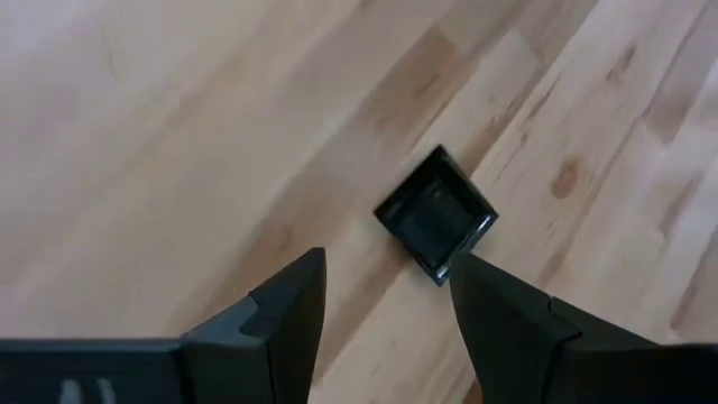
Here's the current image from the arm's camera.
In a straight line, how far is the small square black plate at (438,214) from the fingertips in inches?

Approx. 4.8 inches

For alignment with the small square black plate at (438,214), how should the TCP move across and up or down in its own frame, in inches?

1.5 inches right, 1.1 inches down

